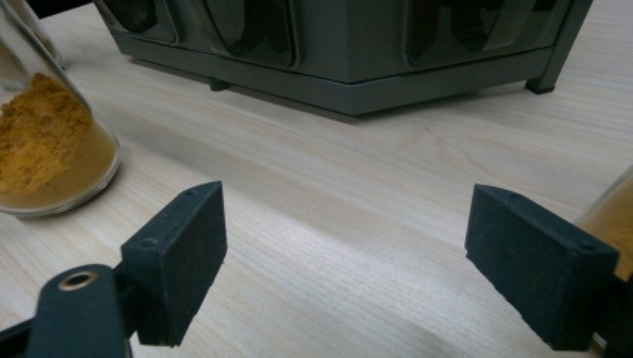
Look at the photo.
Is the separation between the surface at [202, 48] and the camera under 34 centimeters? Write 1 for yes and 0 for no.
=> 1
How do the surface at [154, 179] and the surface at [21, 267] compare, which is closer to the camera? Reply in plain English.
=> The surface at [21, 267], it seems.
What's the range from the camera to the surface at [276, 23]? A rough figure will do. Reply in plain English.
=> The camera is 15 centimeters from the surface at [276, 23].
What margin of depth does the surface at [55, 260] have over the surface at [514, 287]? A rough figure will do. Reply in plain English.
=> by 6 centimeters
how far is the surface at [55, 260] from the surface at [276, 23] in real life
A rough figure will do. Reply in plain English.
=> It's about 14 centimeters.
